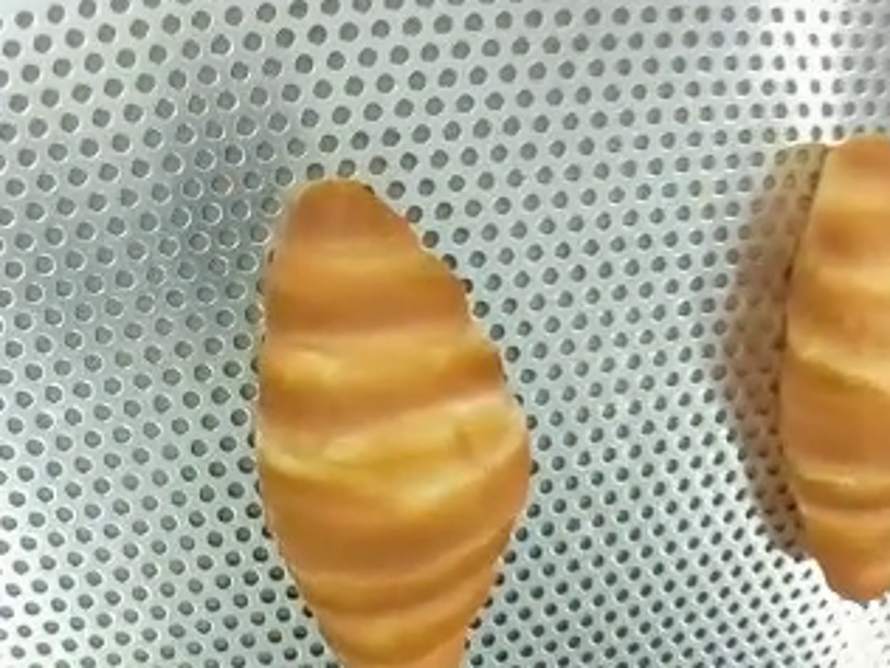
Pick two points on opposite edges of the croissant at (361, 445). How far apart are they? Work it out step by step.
Real span ≈ 6.7 cm
Endpoints: (257, 445), (528, 445)
Apparent span = 528 − 257 = 271 px
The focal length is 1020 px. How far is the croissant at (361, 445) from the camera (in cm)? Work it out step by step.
Depth = focal length × real span / apparent span = 1020 × 6.7 / 271 = 25.2 cm
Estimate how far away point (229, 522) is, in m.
0.282
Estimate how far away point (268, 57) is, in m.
0.242
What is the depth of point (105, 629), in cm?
28.7
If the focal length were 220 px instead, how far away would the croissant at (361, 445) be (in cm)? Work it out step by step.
Depth = focal length × real span / apparent span = 220 × 6.7 / 271 = 5.4 cm
